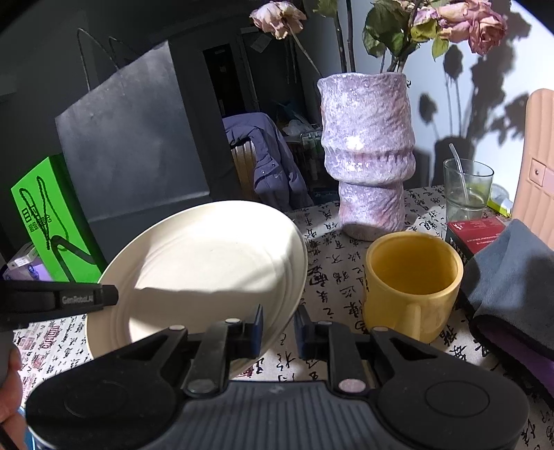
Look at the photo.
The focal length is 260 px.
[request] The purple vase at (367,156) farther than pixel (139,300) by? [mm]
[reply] 104mm.
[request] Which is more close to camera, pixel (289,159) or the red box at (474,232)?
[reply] The red box at (474,232).
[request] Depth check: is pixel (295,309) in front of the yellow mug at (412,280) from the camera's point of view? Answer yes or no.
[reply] Yes.
